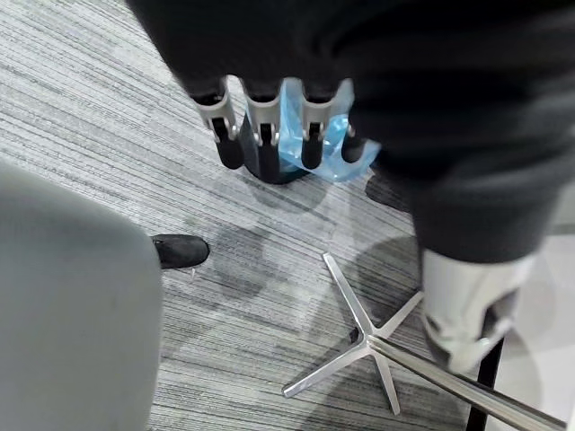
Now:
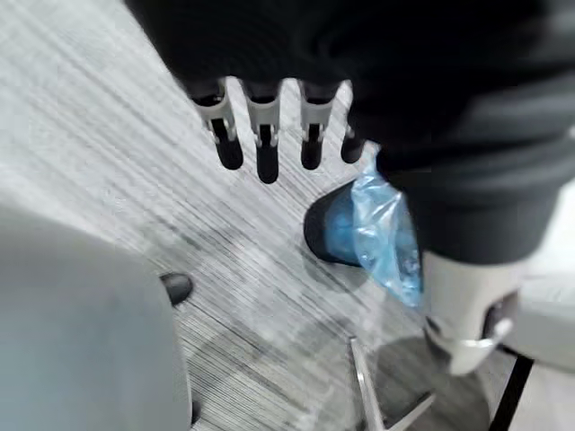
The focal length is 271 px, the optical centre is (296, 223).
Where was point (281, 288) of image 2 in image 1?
[233, 222]
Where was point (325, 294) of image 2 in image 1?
[284, 218]
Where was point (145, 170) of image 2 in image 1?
[39, 131]
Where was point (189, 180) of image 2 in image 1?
[92, 132]
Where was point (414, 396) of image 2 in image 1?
[403, 294]
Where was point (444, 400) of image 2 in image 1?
hidden
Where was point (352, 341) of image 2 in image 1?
[325, 257]
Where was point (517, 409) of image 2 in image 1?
hidden
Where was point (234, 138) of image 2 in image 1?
on the gripper
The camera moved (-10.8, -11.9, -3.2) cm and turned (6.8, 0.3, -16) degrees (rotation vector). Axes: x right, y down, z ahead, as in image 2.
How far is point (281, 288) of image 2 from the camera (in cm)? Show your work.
Match in image 1: (233, 222)
Lens distortion: small
With the camera's turn undone = (233, 222) rotated by (-6.8, -0.3, 16) degrees = (230, 236)
Parallax in y = 236 - 288 = -52 px
Pixels from centre = 236 - 223 = 13 px
Depth = (focal length * move down - pixels from centre * move ahead) / parallax = (271 * (-11.9) - 13 * (-3.2)) / (-52) = (-3224.9 - (-41.6)) / (-52) = -3183.3 / (-52) = 61.2 cm
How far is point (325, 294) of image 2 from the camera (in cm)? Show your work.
Match in image 1: (284, 218)
Lens distortion: small
With the camera's turn undone = (284, 218) rotated by (-6.8, -0.3, 16) degrees = (280, 247)
Parallax in y = 247 - 294 = -47 px
Pixels from centre = 247 - 223 = 24 px
Depth = (focal length * move down - pixels from centre * move ahead) / parallax = (271 * (-11.9) - 24 * (-3.2)) / (-47) = (-3224.9 - (-76.8)) / (-47) = -3148.1 / (-47) = 67.0 cm
